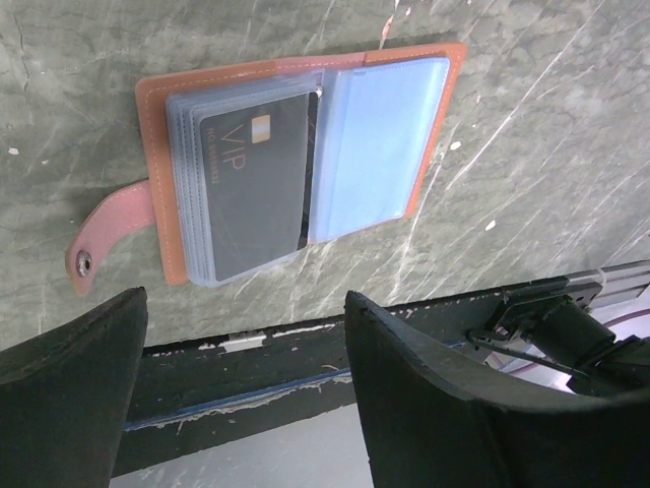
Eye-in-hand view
<question>Straight-line distance from the fingertips of the gripper to the light blue card at (376, 141): greater than 300 mm?
A: Yes B: No</question>
<answer>B</answer>
<question>In the wrist camera image, does the dark VIP card at (258, 189) need to be moved right or left to be at the light blue card at (376, 141)?
A: right B: left</question>
<answer>A</answer>
